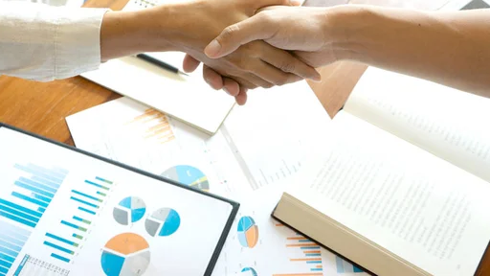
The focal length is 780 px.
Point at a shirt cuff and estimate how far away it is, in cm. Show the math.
Pixel: (78, 42)
Endpoints: (66, 77), (91, 9)
Size in pixels = √((91 - 66)² + (77 - 9)²) = 72 px
Real size ≈ 8.5 cm
Depth = focal length · real size / size in pixels = 780 · 8.5 / 72 = 92.1 cm
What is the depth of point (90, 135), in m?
0.93
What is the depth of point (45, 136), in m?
0.92
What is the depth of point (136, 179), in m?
0.89
